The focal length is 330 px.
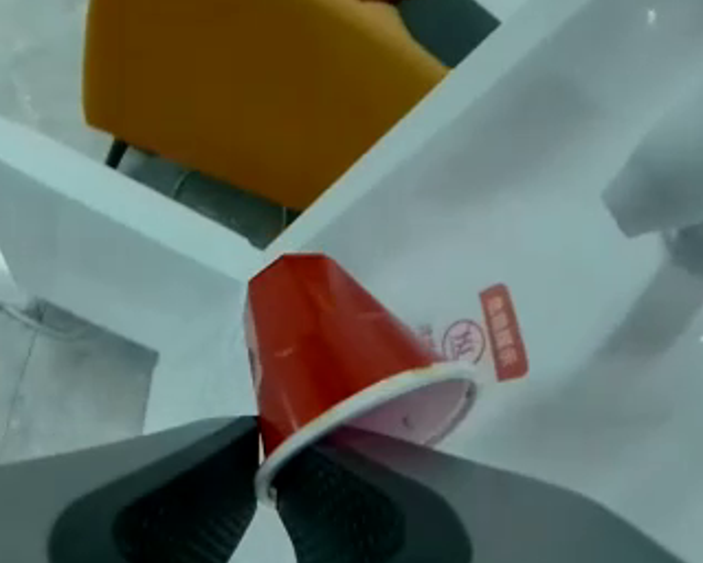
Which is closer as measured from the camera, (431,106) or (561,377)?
(561,377)

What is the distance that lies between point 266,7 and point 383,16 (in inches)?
18.68

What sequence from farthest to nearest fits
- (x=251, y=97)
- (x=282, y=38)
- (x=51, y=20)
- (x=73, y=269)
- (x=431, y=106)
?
(x=51, y=20) → (x=251, y=97) → (x=282, y=38) → (x=73, y=269) → (x=431, y=106)

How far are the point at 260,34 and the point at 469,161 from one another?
15.44 inches

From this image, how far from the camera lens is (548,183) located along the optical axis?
0.12 meters

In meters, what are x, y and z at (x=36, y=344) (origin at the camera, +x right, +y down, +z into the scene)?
(-0.515, 0.119, 0.397)

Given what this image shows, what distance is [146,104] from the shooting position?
42.8cm

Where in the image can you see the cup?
(319, 346)

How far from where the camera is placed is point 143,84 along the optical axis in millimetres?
397

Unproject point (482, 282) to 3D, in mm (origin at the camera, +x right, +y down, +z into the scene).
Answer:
(53, 1, 137)

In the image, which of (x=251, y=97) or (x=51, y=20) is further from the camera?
(x=51, y=20)

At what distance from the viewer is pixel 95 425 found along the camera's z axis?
42.8 centimetres

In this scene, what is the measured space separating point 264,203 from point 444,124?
796 mm

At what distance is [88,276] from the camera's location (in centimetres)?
29.6

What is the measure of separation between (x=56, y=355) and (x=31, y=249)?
0.858 ft

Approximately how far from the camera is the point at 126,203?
221 millimetres

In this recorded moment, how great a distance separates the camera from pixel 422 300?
158mm

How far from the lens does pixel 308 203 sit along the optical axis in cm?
67.1
